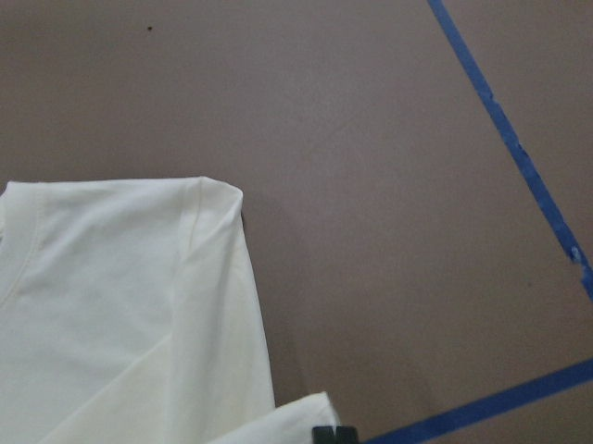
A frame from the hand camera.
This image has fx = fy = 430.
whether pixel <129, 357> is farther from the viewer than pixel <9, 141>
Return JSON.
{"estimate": false}
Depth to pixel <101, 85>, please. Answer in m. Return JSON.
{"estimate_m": 0.322}
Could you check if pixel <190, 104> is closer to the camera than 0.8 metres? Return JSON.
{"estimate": true}
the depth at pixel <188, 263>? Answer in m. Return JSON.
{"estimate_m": 0.263}
